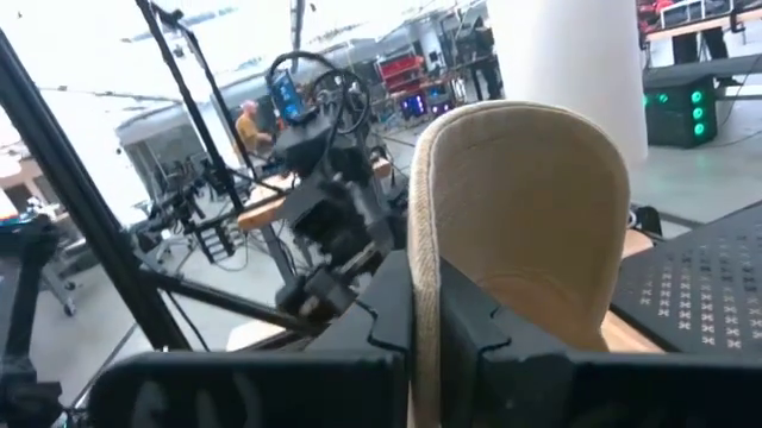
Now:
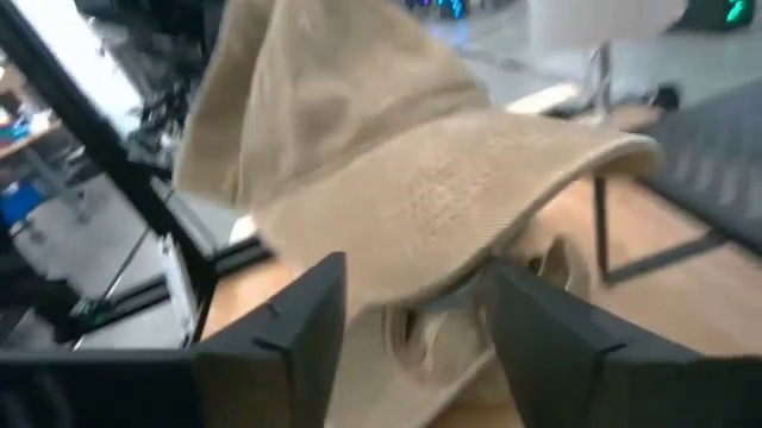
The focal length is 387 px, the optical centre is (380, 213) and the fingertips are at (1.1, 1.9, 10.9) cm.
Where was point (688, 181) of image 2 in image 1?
[669, 319]
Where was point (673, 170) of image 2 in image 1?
[655, 308]
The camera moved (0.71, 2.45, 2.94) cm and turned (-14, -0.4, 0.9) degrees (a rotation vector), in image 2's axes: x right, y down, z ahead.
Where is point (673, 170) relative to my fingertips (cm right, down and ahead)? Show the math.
In image 1: (655, 308)
Lens distortion: small
Corrected for the turn = (655, 308) rotated by (14, 0.4, -0.9) degrees = (652, 208)
Parallax in y = 208 - 170 = 38 px
Pixels from centre = 208 - 213 = -5 px
Depth = (focal length * move down - pixels from centre * move ahead) / parallax = (387 * 2.45 - (-5) * 2.94) / 38 = (948.15 - (-14.7)) / 38 = 962.85 / 38 = 25.3 cm
Right of the camera ~ 19.4 cm
Down from the camera ~ -2.9 cm
Offset = (right, down, depth) - fingertips = (19.4, -2.9, 25.3) - (1.1, 1.9, 10.9) = (18.3, -4.8, 14.4) cm
Would closing now pinch that exact spot? no
